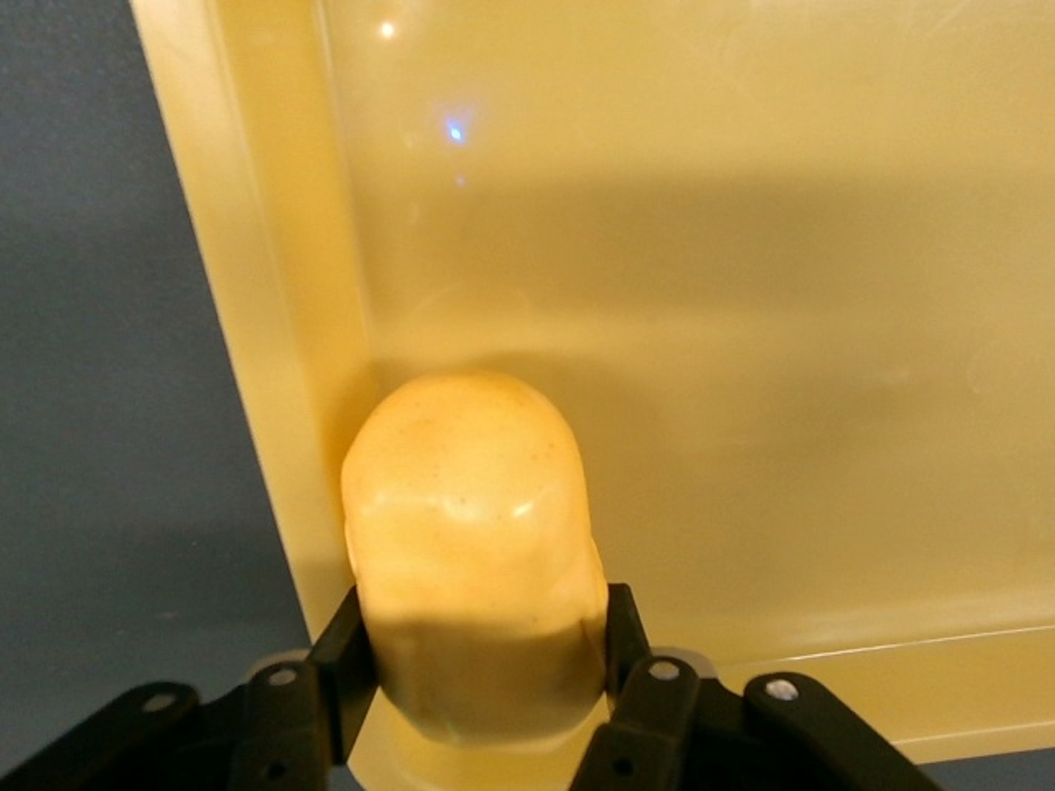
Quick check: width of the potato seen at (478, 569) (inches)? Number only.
2.0
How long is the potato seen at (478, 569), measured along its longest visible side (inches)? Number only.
3.2
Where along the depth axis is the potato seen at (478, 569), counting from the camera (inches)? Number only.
4.9
